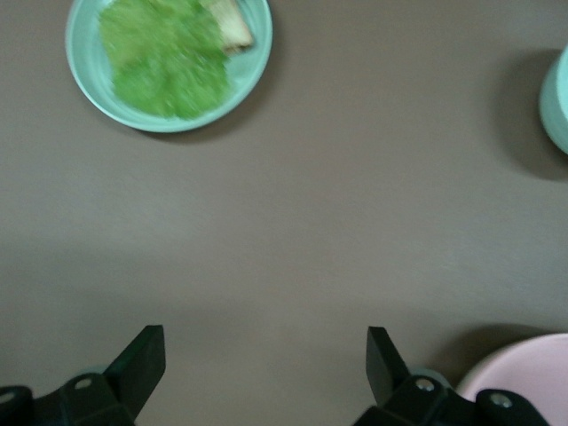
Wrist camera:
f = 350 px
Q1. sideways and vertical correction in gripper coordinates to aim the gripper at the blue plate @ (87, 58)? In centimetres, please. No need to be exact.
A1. left: 19 cm; up: 20 cm

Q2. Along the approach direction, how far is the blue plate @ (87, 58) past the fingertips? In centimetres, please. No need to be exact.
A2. ~19 cm

